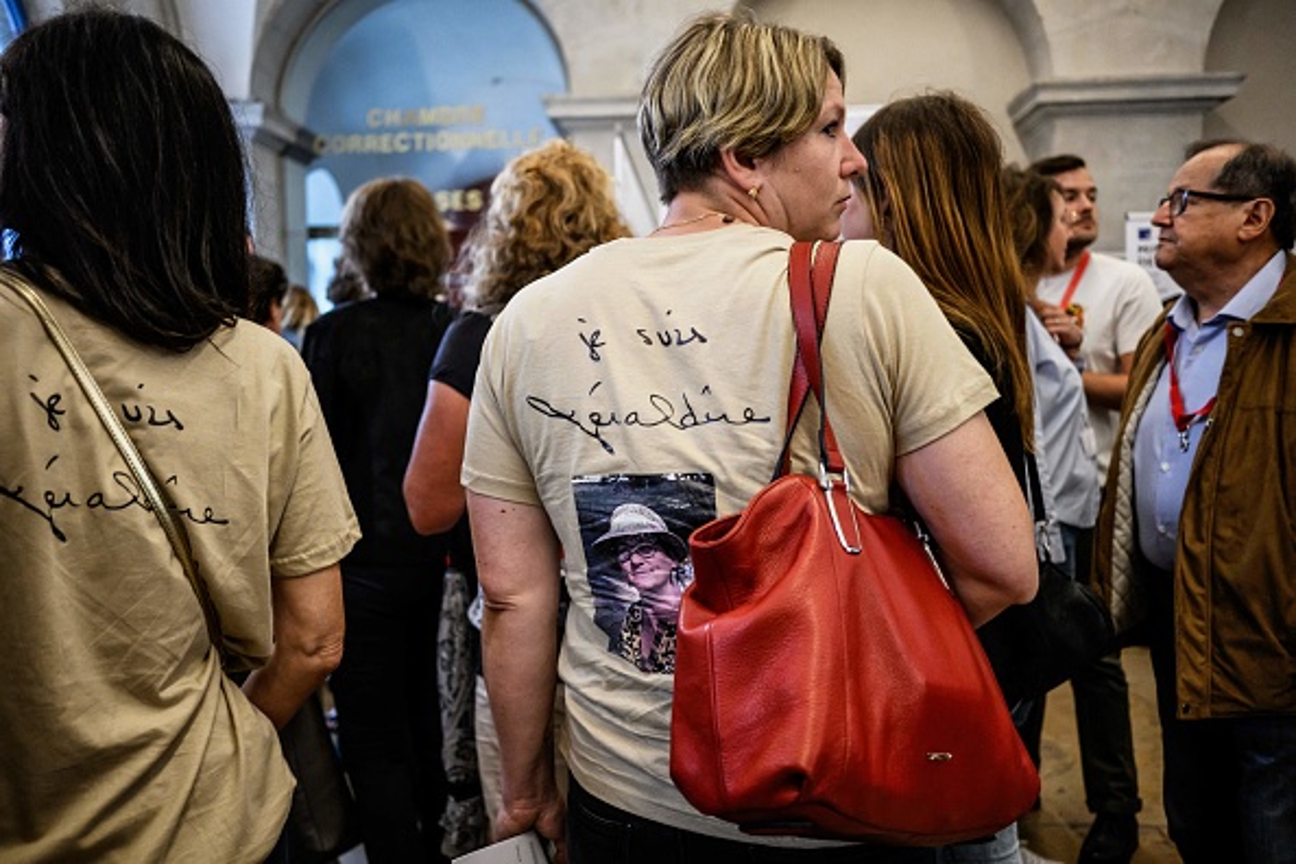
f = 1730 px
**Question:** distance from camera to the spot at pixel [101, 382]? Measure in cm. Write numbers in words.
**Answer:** one hundred seventy-two centimetres

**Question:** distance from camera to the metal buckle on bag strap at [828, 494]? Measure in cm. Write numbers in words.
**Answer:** one hundred seventy centimetres

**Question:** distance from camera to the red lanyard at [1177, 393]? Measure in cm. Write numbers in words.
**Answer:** two hundred eighty-two centimetres

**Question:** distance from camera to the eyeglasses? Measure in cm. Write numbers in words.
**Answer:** two hundred eighty-six centimetres

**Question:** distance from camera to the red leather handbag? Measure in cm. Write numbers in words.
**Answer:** one hundred sixty-five centimetres

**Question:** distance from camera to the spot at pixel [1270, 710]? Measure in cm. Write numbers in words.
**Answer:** two hundred fifty-seven centimetres

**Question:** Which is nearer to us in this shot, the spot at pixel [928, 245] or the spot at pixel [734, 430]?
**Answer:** the spot at pixel [734, 430]

